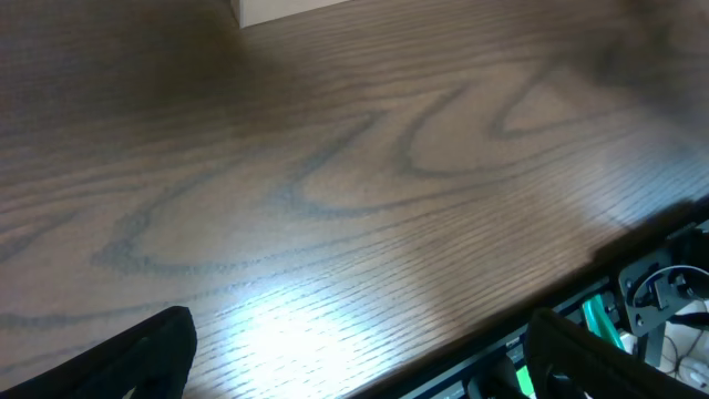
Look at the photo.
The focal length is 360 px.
The picture puts pixel (463,192) at a depth of 30.4 cm.
The z-distance from the camera to pixel (641,170) is 36.9 cm.
The distance from the camera to pixel (509,284) comes out to 31.9 cm.
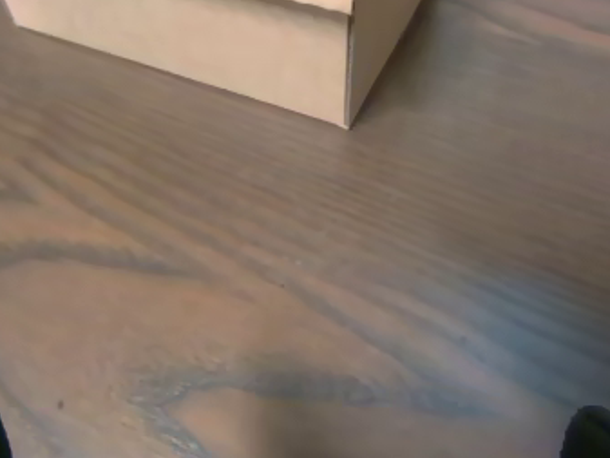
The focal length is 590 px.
The picture puts pixel (466,294) at a depth of 21.3 cm.
The z-distance from the camera to pixel (315,218) is 23.3 cm.
The distance from the camera to pixel (507,60) comes out to 27.9 cm.
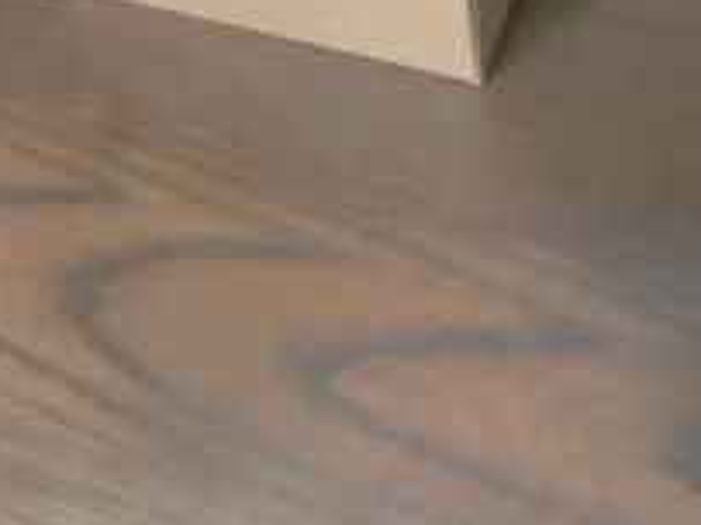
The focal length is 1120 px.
The picture puts pixel (474,229) at a depth of 42.1 cm.
The z-distance from the camera to pixel (46,291) is 43.8 cm.
The distance from the camera to pixel (637,419) comes out to 38.5 cm.
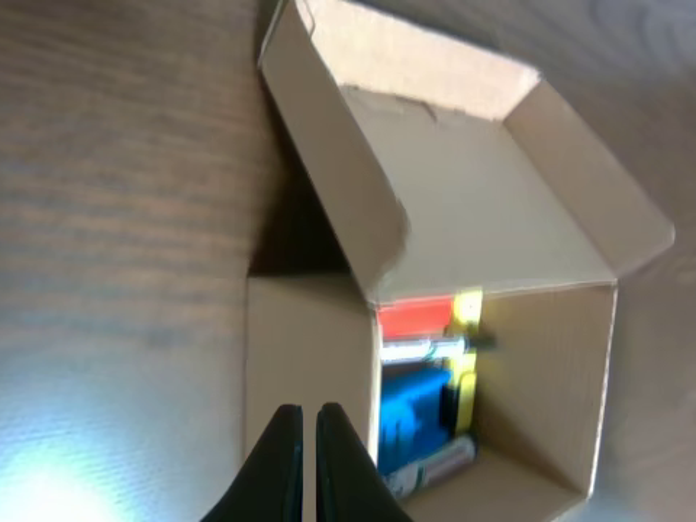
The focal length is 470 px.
The picture puts pixel (387,126) at a depth of 25.2 cm.
The z-distance from the camera to pixel (258,322) is 23.6 cm.
The distance from the camera to pixel (55,389) comes out to 18.9 cm.
